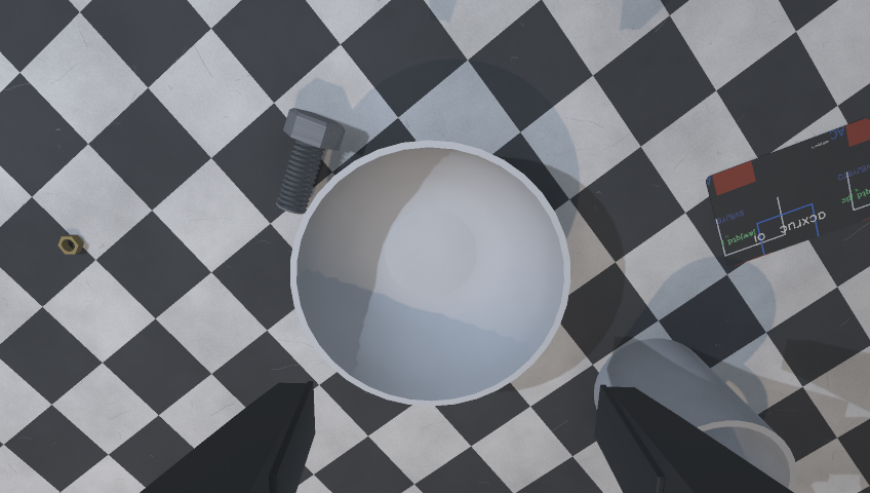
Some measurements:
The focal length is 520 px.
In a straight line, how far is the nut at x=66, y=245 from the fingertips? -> 26.0 centimeters.
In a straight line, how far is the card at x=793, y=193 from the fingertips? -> 24.6 centimeters.
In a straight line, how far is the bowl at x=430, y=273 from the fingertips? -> 15.7 centimeters.
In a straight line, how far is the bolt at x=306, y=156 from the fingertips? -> 16.4 centimeters.
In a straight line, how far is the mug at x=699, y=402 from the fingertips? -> 16.1 centimeters.
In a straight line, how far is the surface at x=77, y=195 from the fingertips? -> 25.5 centimeters.
